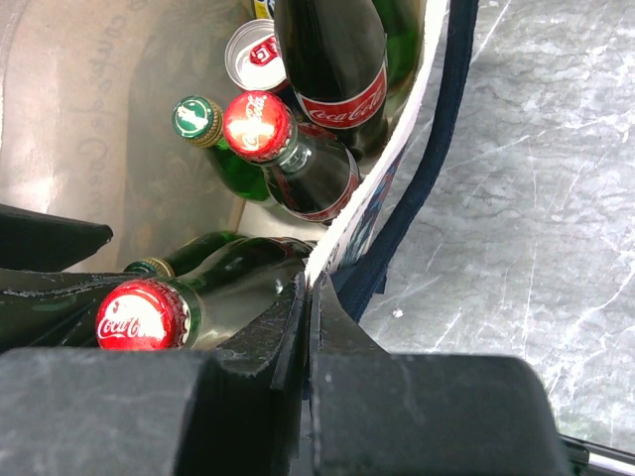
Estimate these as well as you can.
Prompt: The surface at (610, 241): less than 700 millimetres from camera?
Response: yes

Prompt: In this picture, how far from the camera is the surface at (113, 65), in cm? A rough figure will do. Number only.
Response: 23

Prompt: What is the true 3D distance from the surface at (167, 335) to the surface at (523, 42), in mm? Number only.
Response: 407

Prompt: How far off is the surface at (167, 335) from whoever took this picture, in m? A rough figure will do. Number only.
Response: 0.11

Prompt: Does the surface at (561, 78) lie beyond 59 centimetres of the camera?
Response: no

